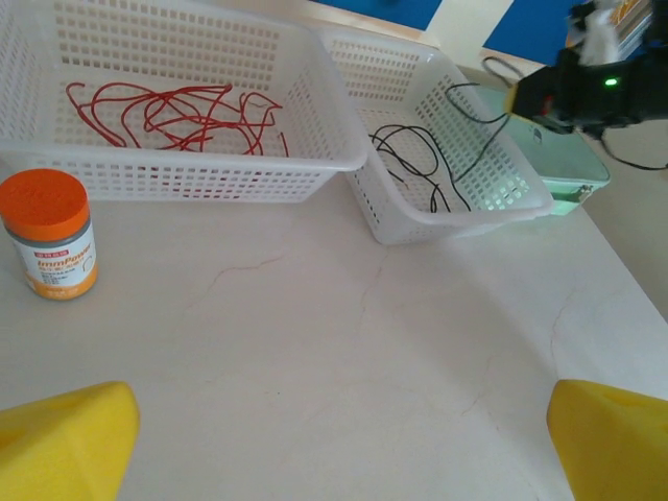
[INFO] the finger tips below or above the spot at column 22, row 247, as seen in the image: Below.
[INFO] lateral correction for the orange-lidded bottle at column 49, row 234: Left.
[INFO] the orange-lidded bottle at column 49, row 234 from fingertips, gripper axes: 19.4 cm to the left / 3.6 cm down / 17.9 cm forward.
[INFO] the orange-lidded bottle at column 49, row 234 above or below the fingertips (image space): Above.
